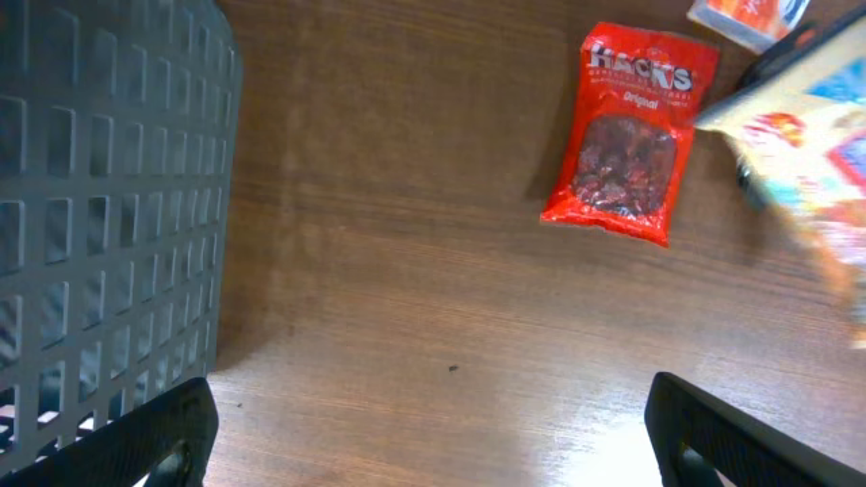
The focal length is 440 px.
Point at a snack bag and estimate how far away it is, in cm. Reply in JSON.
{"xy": [647, 68], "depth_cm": 34.6}
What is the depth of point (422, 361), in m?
0.41
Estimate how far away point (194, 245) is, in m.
0.33
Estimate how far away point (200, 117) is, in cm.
30.8
